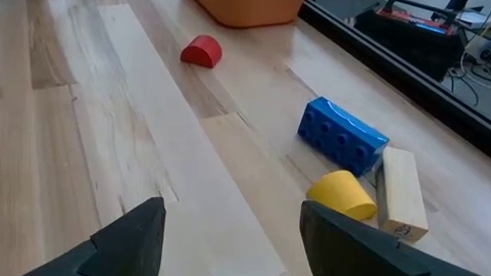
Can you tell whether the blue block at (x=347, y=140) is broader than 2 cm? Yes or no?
yes
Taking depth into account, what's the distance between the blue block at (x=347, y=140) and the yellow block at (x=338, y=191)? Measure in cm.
4.9 cm
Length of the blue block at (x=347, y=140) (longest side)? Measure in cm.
6.6 cm
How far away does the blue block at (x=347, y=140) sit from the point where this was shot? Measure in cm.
24.9 cm
